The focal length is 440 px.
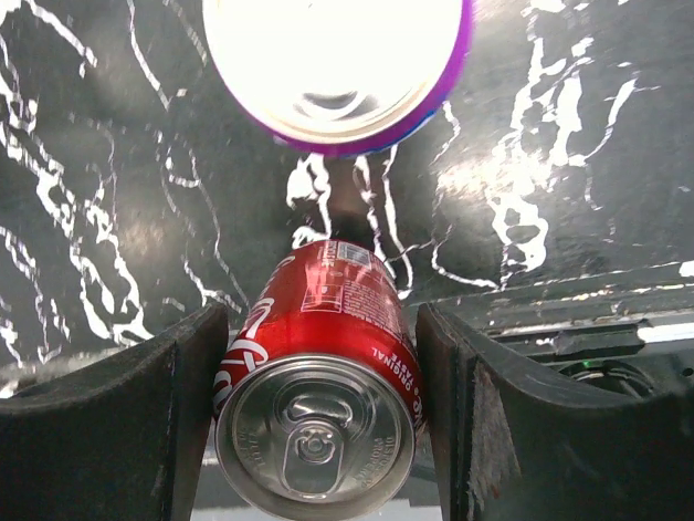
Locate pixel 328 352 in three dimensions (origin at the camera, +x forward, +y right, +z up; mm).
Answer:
(111, -5, -23)

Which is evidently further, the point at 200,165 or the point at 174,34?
the point at 200,165

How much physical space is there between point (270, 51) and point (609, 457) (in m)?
0.201

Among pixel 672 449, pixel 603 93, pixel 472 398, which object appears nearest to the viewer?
pixel 672 449

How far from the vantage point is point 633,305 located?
0.762ft

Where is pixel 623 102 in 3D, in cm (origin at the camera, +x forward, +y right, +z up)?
(19.6, 12.6, 7.2)

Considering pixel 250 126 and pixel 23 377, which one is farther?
pixel 23 377

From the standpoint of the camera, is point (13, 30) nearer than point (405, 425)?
No

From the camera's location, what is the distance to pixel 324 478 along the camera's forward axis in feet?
0.381

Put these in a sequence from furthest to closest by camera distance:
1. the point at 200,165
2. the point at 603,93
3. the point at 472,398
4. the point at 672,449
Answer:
the point at 200,165 → the point at 603,93 → the point at 472,398 → the point at 672,449

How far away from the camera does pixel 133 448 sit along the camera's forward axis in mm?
94

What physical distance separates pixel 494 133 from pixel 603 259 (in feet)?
0.294

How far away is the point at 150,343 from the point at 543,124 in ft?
0.622

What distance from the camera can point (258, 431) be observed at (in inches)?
4.54

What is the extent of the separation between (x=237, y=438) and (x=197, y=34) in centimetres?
17.9

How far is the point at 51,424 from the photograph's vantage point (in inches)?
2.66

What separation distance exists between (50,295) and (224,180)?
137mm

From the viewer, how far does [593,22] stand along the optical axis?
0.186 metres

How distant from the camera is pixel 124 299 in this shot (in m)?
0.259

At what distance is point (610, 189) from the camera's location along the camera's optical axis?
21.1 centimetres

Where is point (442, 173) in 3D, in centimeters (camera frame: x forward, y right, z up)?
(21.5, 4.7, 4.3)

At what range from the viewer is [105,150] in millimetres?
225

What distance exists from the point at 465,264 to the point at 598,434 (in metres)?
0.176
